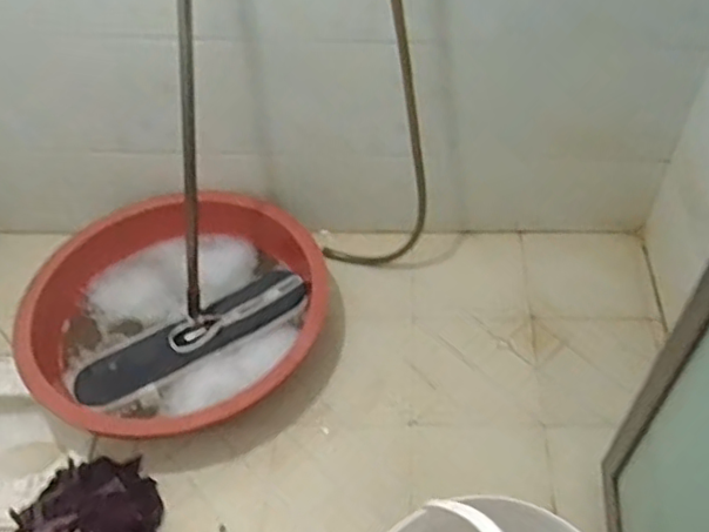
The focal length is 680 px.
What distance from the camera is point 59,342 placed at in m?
1.636

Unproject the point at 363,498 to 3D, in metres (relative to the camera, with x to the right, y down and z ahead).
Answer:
(0.018, 0.488, 1.401)

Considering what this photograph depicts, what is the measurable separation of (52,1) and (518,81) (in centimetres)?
104.6

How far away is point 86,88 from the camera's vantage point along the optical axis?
1.627m

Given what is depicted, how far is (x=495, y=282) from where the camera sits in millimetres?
1772

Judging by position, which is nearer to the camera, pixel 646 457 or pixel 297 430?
pixel 646 457

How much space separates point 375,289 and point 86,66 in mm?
825

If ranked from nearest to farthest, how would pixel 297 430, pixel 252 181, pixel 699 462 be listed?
pixel 699 462 → pixel 297 430 → pixel 252 181

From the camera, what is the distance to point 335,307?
5.649ft

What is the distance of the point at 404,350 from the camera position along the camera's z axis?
5.436 ft

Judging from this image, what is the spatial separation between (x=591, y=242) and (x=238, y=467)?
107.4cm

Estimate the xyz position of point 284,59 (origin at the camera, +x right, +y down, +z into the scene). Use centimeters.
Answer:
(-14.8, -45.0, 154.7)

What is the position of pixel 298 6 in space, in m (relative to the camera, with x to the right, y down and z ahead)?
(-0.108, -0.520, 1.427)

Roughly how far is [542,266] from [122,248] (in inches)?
42.11

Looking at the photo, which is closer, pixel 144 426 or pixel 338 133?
pixel 144 426

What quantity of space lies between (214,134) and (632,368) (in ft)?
3.838

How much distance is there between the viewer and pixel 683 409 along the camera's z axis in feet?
3.586

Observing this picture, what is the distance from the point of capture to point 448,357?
1.650 meters

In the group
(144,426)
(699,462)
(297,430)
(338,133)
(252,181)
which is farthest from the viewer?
(252,181)

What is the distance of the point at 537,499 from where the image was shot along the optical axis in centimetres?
138.9

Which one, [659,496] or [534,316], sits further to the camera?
[534,316]

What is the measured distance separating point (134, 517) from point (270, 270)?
0.657 meters

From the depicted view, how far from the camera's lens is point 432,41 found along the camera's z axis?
4.921 feet
